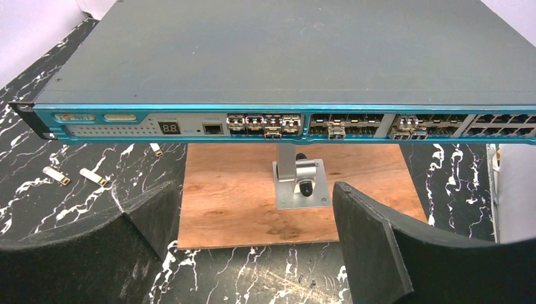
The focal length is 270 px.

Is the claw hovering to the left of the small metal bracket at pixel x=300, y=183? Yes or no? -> yes
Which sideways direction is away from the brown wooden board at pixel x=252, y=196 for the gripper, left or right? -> right
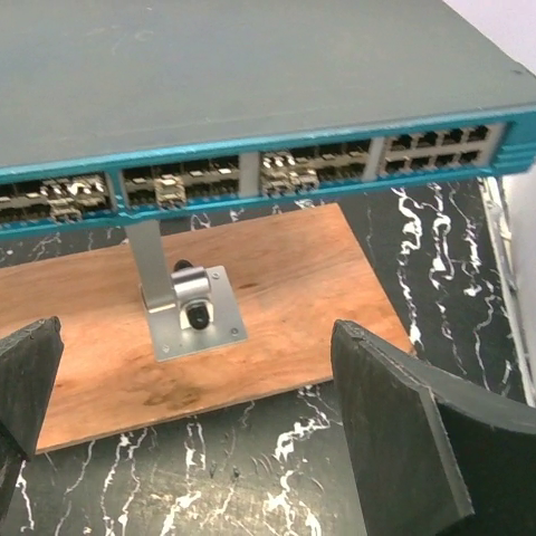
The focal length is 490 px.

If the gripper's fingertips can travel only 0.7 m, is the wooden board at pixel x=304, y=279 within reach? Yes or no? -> yes
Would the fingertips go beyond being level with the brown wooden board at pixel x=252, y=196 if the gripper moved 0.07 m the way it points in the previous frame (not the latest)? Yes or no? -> no
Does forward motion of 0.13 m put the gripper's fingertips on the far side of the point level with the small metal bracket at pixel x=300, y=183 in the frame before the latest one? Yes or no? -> no
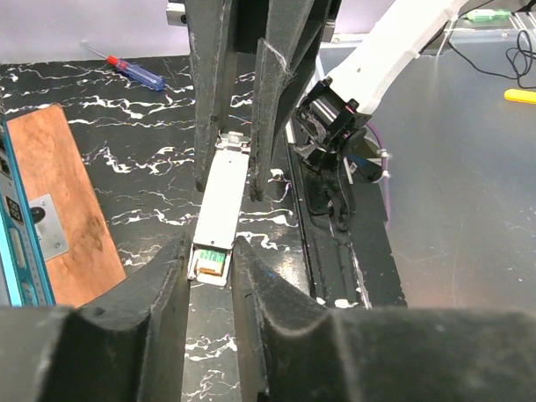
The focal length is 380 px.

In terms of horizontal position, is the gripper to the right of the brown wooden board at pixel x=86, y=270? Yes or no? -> yes
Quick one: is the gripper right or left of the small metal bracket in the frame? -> right
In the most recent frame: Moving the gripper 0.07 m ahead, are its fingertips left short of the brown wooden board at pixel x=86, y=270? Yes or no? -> yes
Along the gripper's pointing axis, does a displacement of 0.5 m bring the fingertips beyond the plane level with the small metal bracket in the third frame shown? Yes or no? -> yes
